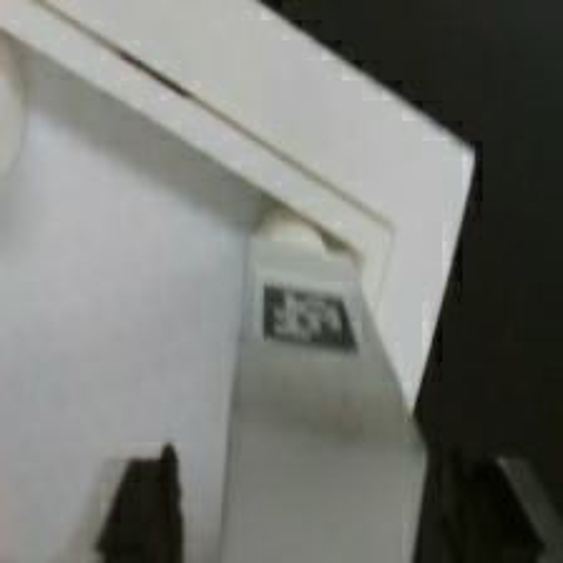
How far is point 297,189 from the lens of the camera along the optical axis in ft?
0.408

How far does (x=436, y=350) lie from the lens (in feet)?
0.547

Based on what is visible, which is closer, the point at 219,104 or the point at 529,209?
the point at 219,104

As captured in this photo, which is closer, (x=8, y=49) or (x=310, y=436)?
(x=310, y=436)

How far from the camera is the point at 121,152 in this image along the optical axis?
144 mm

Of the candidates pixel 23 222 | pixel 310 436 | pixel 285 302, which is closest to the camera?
pixel 310 436

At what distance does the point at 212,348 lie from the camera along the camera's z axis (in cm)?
15.7

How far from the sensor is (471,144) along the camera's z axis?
0.508 ft

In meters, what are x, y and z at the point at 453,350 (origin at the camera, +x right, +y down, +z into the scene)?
(0.071, 0.017, 0.167)

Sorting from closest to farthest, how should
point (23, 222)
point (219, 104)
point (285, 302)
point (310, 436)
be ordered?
point (310, 436) < point (285, 302) < point (219, 104) < point (23, 222)

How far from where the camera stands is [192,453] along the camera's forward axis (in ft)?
0.534

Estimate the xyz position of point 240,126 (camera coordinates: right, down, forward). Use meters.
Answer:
(-0.014, -0.026, 0.121)

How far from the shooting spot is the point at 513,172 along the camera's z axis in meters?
0.158

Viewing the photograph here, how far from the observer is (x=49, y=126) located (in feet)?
0.463

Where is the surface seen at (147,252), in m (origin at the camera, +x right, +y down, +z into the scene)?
(-0.052, -0.005, 0.150)

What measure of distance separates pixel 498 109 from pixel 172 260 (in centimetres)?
13.0

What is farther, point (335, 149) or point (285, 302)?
point (335, 149)

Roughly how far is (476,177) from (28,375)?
180 mm

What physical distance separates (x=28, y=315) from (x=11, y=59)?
0.053 metres

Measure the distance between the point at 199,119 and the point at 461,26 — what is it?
0.325 ft

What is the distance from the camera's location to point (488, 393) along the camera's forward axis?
171 millimetres

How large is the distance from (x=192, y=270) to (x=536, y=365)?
0.147 meters

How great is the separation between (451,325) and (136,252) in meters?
0.127
